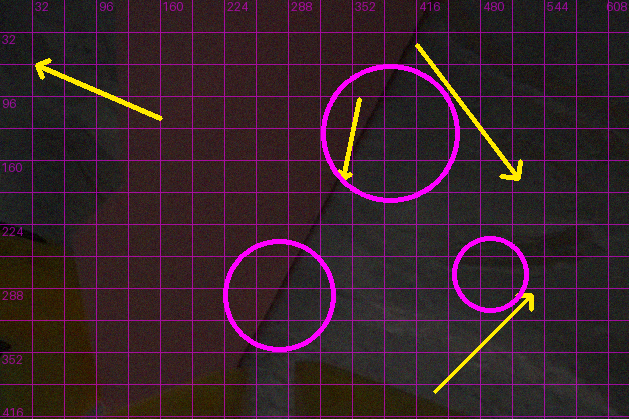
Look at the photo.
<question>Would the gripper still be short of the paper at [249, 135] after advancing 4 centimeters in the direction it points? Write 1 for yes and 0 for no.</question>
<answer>1</answer>
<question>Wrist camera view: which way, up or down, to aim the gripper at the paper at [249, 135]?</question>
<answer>Up.</answer>
